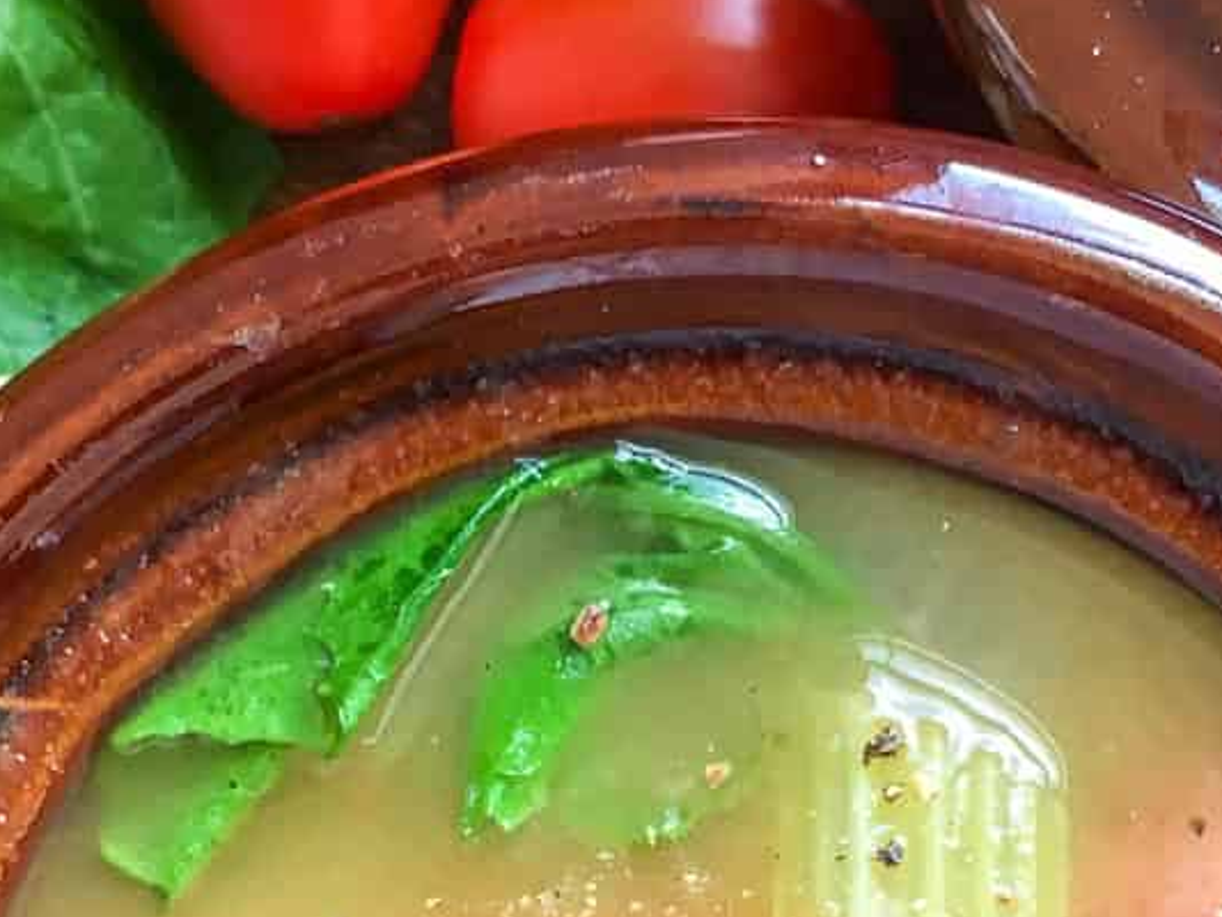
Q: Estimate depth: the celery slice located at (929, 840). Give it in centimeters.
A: 32.1 centimetres.
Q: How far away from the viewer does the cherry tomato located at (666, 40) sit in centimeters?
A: 35.4 centimetres.
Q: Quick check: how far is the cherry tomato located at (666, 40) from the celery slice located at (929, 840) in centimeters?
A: 6.3 centimetres.
